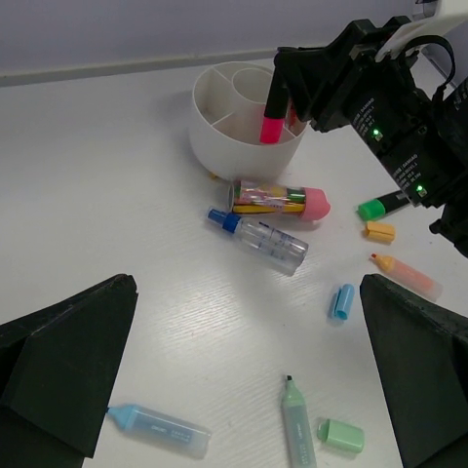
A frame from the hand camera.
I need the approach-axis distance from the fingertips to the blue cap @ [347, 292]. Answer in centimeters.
~15.7 cm
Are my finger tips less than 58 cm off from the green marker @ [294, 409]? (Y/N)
Y
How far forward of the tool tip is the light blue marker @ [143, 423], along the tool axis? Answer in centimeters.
~0.6 cm
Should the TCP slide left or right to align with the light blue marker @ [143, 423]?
left
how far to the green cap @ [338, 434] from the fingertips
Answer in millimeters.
~301 mm
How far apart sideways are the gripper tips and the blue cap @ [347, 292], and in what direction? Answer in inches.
right 4.3 in
